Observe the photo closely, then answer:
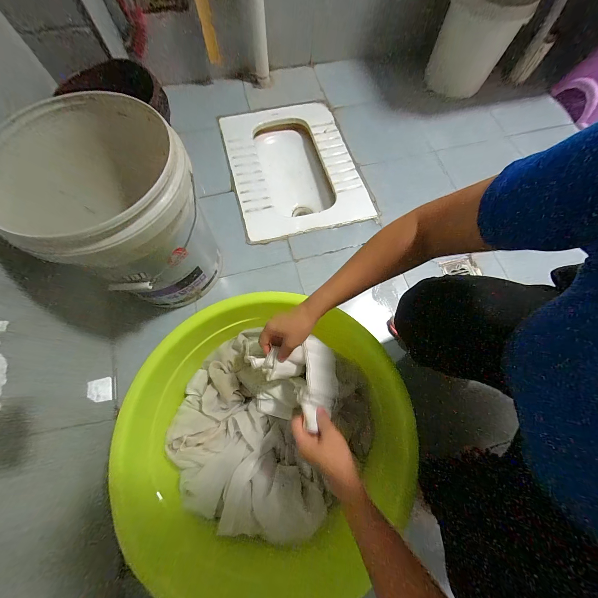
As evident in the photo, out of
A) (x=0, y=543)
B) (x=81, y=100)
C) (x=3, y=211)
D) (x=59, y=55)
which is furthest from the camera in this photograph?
(x=59, y=55)

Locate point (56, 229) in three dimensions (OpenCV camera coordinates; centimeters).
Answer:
(-55.0, -15.8, 57.5)

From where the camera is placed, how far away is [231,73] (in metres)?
0.972

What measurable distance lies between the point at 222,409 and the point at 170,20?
117.1 centimetres

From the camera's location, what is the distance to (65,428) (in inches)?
19.02

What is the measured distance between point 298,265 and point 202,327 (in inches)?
14.35

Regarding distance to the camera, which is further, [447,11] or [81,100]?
[447,11]

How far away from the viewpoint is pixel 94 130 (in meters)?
0.507

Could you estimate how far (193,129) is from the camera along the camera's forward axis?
91.7 cm

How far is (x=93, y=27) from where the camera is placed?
0.630 meters

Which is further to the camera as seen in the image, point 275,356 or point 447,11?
point 447,11

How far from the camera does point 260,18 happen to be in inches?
34.95

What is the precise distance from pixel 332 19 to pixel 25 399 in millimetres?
1355

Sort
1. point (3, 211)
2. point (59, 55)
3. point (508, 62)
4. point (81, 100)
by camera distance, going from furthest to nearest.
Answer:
point (508, 62)
point (59, 55)
point (3, 211)
point (81, 100)

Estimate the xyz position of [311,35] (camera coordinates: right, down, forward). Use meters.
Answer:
(0.048, -0.993, 0.958)

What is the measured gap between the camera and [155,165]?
585 millimetres

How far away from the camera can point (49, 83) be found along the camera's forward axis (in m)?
0.688

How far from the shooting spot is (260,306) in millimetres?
507

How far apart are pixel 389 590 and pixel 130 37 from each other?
1.434m

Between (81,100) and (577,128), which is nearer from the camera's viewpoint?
(81,100)

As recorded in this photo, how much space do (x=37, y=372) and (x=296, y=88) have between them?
4.265 ft

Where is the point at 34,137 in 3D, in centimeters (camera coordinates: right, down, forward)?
(-50.3, -30.8, 48.3)

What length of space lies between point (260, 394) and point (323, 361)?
0.149 metres
